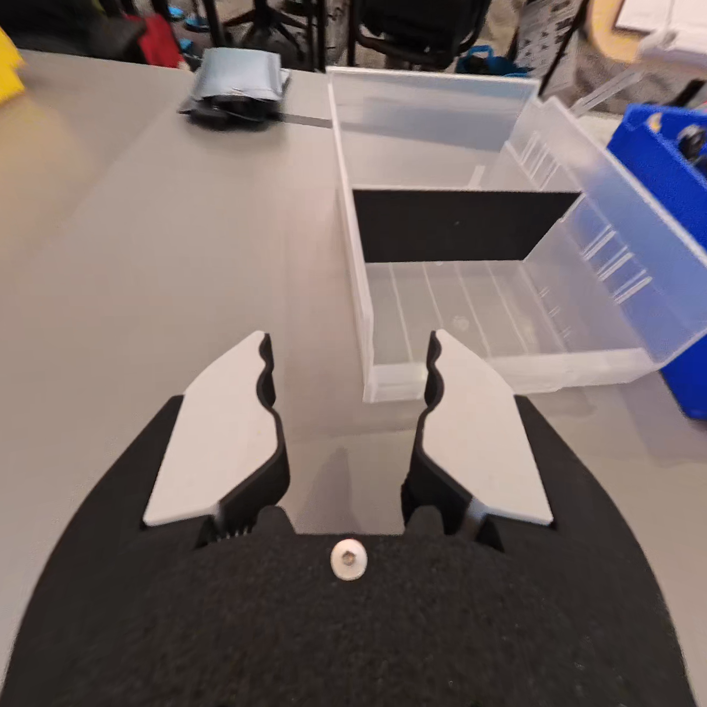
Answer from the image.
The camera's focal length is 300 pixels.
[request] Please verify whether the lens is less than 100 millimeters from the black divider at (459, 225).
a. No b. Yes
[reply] a
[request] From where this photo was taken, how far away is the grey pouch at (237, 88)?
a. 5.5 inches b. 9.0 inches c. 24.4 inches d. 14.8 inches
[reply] d
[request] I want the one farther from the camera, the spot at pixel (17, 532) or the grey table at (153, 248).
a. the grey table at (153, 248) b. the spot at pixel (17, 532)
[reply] a
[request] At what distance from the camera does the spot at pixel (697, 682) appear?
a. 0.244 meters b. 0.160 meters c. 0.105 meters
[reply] b
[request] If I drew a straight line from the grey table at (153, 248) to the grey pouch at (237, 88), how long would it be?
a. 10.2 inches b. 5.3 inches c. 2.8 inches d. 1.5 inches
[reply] a
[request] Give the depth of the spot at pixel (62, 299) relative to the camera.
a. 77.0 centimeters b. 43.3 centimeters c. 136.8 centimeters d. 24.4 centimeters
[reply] d
